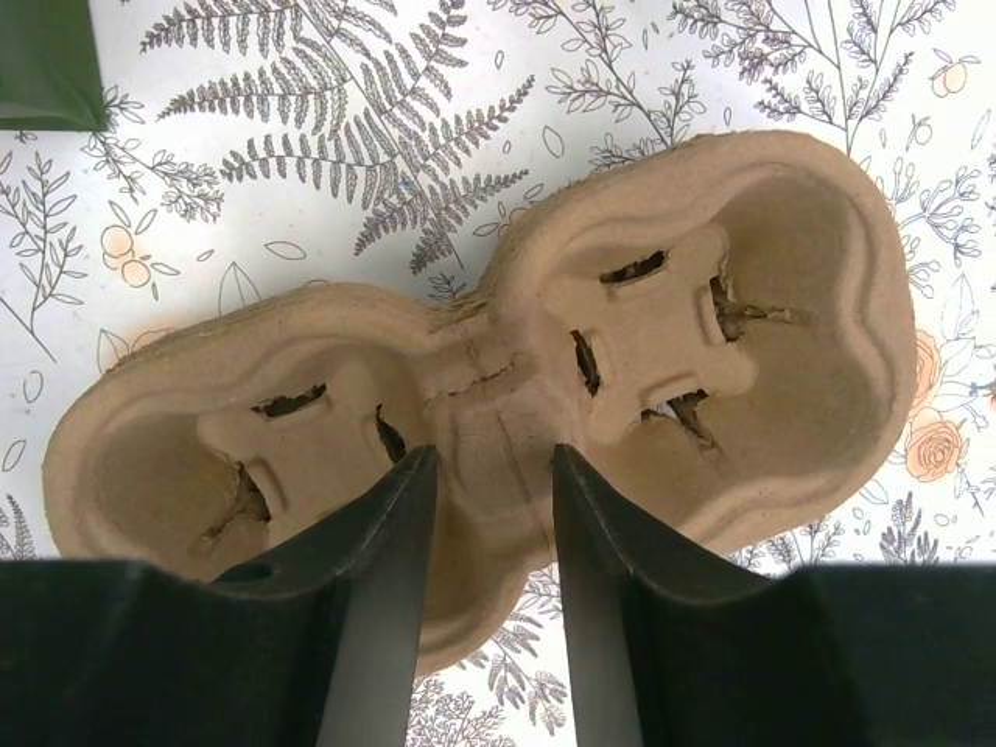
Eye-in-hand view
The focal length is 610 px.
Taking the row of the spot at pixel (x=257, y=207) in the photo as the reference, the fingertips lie below it.
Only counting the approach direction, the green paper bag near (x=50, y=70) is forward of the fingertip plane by 7 cm.
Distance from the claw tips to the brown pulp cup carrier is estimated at 8 cm.
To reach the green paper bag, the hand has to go left.
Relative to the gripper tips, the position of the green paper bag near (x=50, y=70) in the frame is higher.
